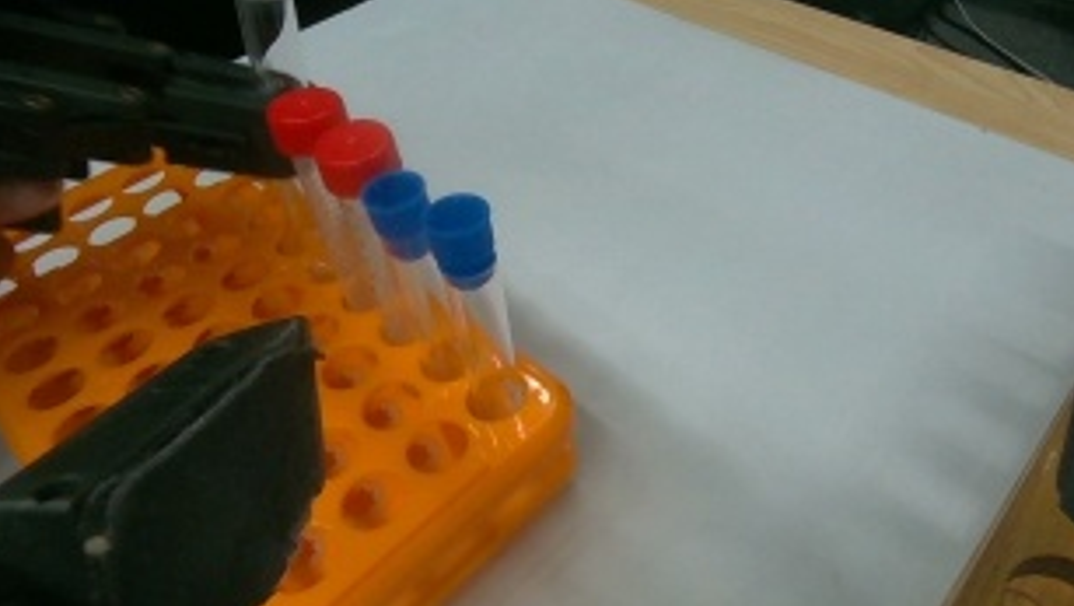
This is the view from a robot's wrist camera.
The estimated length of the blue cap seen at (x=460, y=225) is 1 in.
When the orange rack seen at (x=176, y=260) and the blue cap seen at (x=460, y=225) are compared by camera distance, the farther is the orange rack.
